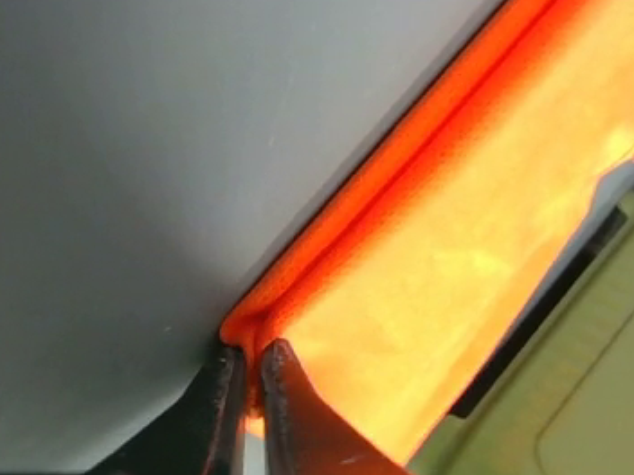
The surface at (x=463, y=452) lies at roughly 543 mm from the camera.
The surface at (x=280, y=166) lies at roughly 121 mm from the camera.
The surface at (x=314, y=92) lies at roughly 116 mm from the camera.
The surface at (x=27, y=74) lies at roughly 69 mm from the camera.
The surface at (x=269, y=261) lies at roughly 140 mm from the camera.
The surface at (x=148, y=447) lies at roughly 85 mm from the camera.
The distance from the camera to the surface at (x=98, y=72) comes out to 77 mm.
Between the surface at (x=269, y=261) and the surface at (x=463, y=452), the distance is 450 mm.
